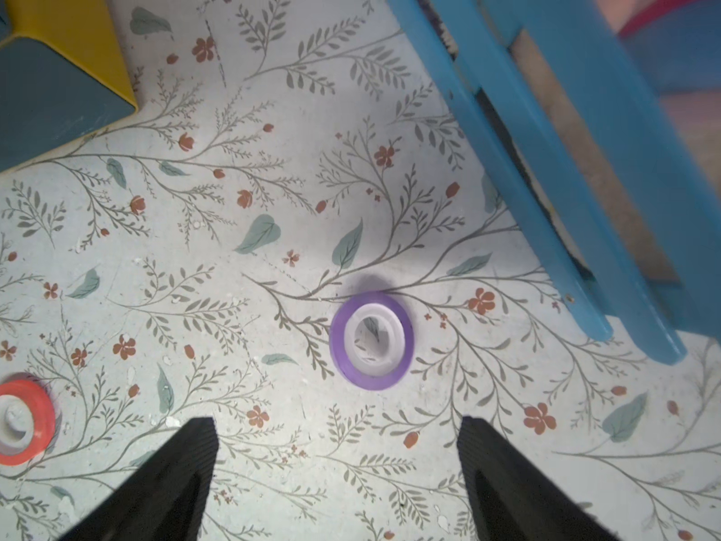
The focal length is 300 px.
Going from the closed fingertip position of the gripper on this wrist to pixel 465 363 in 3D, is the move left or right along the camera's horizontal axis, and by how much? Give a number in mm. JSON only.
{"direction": "right", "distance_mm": 74}

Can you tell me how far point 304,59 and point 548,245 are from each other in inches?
7.36

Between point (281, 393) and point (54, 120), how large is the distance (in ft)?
0.71

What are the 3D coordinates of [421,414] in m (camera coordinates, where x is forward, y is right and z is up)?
(0.202, 0.038, -0.087)

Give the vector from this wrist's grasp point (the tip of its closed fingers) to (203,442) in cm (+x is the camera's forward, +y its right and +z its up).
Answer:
(-0.5, -4.2, -0.1)

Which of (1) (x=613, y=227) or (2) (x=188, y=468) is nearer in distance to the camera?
(2) (x=188, y=468)

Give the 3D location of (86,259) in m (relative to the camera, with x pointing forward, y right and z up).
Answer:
(0.202, -0.199, 0.008)

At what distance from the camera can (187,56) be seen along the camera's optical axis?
0.20 metres

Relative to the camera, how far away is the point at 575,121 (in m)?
0.13

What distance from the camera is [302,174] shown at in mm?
199

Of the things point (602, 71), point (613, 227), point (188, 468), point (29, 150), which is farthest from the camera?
point (29, 150)

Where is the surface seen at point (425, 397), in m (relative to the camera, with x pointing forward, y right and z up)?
(0.202, 0.041, -0.077)

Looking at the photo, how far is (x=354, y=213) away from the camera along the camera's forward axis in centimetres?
20.0

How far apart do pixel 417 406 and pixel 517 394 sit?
2.44 inches

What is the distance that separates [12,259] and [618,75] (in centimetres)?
35.8

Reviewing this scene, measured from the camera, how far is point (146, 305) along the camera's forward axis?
0.20 m

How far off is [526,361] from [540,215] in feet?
0.28

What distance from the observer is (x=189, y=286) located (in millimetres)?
202

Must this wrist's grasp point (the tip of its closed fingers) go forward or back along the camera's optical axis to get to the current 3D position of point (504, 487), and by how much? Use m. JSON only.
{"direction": "back", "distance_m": 0.017}

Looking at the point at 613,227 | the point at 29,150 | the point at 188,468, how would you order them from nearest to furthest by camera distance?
the point at 188,468, the point at 613,227, the point at 29,150

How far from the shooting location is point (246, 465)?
20.4 centimetres

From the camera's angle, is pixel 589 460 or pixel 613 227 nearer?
pixel 613 227

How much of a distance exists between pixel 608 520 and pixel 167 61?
0.40 m

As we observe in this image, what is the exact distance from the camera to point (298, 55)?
0.649 ft

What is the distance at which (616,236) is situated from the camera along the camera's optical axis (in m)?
0.14

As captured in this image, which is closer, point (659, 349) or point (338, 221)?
point (659, 349)

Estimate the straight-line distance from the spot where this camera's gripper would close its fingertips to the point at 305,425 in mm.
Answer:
121
